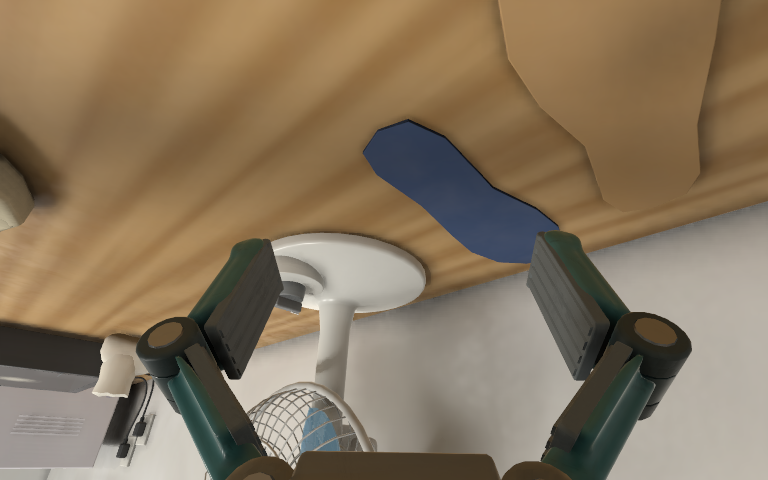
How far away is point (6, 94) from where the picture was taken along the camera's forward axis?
222mm

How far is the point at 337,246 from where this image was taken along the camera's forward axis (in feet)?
1.14

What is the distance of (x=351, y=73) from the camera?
0.664ft

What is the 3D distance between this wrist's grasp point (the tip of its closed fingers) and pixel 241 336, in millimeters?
61

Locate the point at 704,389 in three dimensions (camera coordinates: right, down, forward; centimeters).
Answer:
(25.1, 11.7, 27.8)

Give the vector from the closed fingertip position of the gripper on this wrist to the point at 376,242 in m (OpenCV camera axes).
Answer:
(-0.014, -0.005, 0.221)

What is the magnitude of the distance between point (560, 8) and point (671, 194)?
0.635 ft

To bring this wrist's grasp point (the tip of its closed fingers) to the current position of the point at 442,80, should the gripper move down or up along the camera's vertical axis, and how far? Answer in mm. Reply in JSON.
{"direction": "up", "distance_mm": 100}

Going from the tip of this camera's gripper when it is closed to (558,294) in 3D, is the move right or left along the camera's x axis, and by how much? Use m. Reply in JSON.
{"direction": "right", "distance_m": 0.047}

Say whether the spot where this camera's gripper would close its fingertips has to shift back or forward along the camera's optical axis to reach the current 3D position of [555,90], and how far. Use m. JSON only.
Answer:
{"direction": "forward", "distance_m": 0.062}

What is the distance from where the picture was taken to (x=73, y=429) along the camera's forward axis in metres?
1.12

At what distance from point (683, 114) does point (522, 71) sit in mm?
106

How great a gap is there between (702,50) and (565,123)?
0.07 metres

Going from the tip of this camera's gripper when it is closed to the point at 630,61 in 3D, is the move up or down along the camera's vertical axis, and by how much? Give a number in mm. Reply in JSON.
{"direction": "up", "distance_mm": 99}

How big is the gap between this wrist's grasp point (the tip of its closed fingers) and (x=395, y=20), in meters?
0.12

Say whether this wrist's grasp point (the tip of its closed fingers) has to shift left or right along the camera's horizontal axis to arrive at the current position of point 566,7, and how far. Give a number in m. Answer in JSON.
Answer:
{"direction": "right", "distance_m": 0.076}

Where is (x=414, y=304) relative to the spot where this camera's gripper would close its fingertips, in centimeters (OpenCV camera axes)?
(3.9, 8.8, 39.0)

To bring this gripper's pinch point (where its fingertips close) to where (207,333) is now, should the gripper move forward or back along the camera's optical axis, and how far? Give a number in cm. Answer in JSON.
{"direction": "back", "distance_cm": 3.8}

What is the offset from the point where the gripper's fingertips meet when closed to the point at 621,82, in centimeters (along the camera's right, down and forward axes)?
(12.2, -9.3, 5.6)

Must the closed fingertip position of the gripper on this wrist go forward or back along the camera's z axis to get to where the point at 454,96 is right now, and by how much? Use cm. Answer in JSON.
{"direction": "forward", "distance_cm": 7.7}
